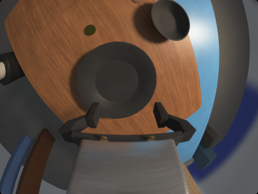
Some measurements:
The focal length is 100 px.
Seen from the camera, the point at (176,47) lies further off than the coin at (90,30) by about 1.8 in.
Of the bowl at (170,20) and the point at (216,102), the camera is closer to the bowl at (170,20).
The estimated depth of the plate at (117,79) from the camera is 7.7 in.
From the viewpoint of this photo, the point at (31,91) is 31.9 in away.
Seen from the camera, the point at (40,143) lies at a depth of 32.8 in.
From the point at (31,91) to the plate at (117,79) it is 52.8 in.
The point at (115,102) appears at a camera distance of 8.6 in.
